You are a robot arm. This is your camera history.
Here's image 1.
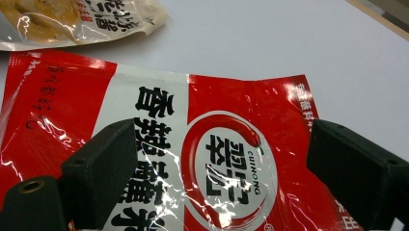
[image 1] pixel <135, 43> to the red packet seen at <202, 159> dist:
12.2 cm
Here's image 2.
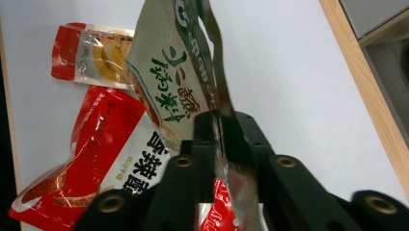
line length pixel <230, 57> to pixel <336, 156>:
22.0 cm
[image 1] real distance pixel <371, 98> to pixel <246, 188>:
18.1 cm
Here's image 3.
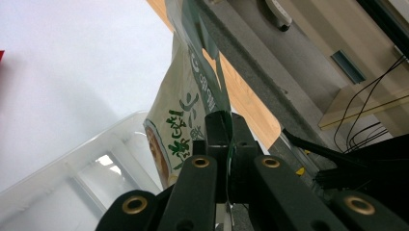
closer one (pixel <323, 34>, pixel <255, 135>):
Pixel <255, 135>
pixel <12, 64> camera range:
26.4 cm
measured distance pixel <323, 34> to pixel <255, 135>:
103.7 cm
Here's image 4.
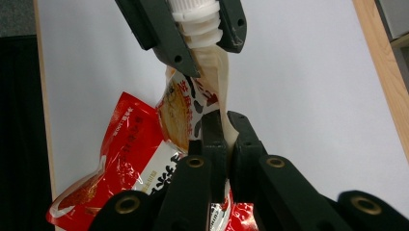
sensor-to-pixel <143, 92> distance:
26.4 cm
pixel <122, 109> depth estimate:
24.1 cm
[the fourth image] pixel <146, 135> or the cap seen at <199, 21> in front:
The cap seen at <199, 21>
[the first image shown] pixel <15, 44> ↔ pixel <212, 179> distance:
15.9 cm
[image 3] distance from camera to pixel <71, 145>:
25.7 cm
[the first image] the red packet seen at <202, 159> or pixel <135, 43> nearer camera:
The red packet seen at <202, 159>
